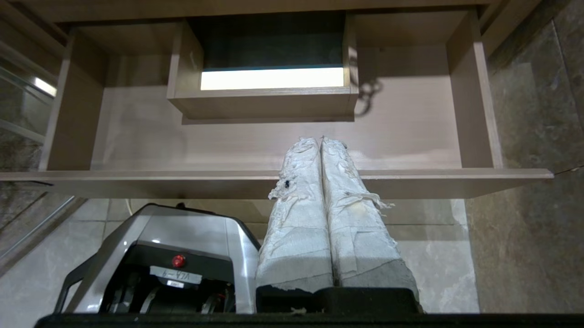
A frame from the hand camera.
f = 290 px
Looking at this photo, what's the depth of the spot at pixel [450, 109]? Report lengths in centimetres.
About 72.0 cm from the camera.
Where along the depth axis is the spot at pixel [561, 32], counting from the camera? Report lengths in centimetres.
I'd say 54.8 cm.
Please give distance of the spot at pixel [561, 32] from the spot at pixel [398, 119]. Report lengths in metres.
0.332 m
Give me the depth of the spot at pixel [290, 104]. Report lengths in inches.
About 26.5 in.
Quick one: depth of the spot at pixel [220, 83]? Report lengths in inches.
About 32.0 in.
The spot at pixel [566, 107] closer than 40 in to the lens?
Yes.
